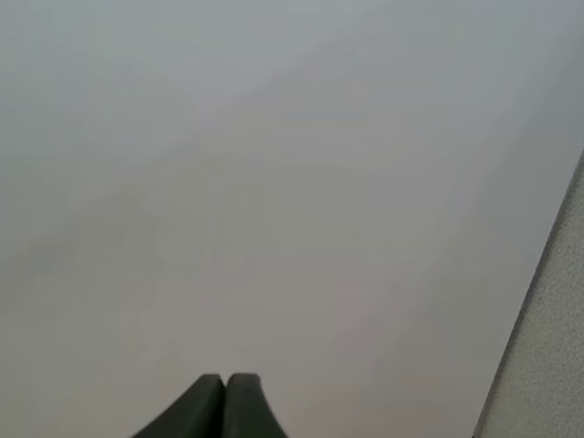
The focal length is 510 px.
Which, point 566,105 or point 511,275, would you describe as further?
point 511,275

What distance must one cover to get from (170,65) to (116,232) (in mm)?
118

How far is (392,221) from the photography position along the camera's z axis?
41.3cm

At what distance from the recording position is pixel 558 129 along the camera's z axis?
0.42 meters

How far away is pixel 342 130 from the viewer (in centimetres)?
36.8

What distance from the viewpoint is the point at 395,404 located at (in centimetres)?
50.7

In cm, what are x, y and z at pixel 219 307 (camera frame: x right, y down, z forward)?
(-5.8, 7.0, 40.0)

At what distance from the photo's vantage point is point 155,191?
348 millimetres

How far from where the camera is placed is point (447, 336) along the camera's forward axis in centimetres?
48.8

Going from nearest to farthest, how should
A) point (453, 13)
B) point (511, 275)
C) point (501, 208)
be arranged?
point (453, 13) → point (501, 208) → point (511, 275)

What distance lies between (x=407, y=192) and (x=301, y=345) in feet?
0.52

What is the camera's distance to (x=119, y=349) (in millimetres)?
391

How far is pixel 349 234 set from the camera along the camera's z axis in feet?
1.33

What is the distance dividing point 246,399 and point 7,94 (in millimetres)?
277

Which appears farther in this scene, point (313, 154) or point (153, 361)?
point (153, 361)

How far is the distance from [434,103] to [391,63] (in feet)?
0.16

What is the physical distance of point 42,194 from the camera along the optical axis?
12.91 inches

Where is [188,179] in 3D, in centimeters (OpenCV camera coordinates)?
(-7.1, -2.7, 35.1)

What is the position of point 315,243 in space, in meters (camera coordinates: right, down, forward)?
(0.018, 0.020, 0.400)

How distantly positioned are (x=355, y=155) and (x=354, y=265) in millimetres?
93

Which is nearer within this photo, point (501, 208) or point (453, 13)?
point (453, 13)

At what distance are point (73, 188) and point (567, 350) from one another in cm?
44.0

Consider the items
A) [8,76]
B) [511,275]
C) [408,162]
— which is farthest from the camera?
[511,275]
